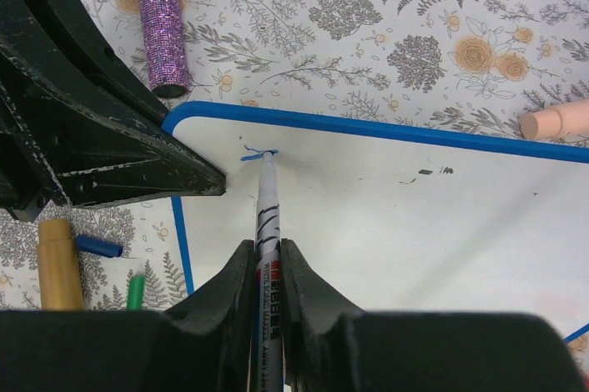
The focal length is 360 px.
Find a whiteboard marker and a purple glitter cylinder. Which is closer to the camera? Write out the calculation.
Whiteboard marker: at (266, 213), depth ≈ 14.9 cm
Purple glitter cylinder: at (163, 42), depth ≈ 33.2 cm
Depths: 14.9 < 33.2
Answer: whiteboard marker
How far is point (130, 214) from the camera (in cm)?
34.5
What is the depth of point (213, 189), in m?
0.19
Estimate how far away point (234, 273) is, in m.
0.11
